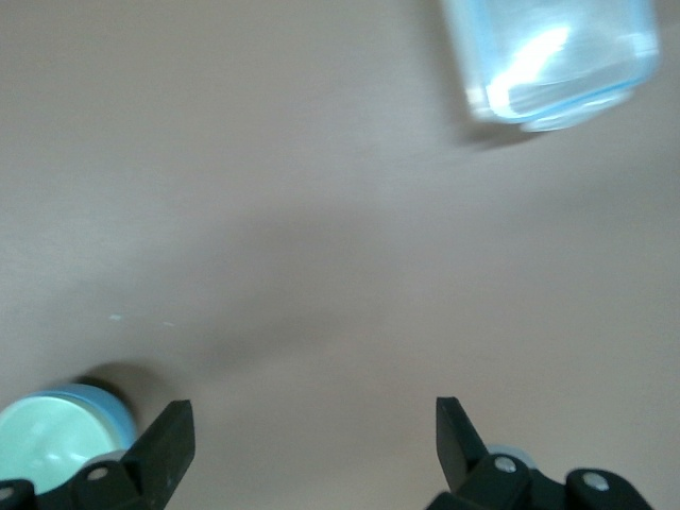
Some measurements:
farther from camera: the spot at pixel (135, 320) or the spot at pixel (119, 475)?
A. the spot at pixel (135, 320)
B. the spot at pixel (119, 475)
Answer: A
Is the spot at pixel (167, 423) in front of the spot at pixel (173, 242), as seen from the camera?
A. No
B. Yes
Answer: B
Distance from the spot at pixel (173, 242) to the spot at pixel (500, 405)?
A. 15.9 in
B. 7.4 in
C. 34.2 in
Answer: A
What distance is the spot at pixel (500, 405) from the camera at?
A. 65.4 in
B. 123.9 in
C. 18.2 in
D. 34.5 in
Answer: C
